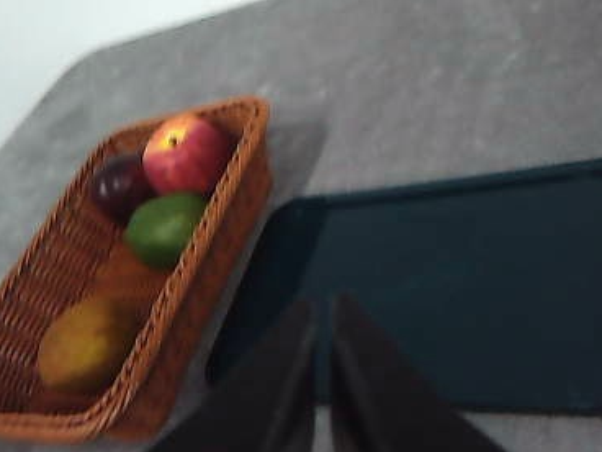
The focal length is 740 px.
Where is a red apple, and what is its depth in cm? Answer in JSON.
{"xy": [187, 153], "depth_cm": 56.1}
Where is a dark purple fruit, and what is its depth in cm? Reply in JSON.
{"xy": [121, 189], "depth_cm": 59.3}
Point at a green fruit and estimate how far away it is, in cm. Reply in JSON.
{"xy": [162, 225], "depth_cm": 53.0}
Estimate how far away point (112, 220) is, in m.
0.612
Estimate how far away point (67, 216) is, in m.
0.613
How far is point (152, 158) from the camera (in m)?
0.574
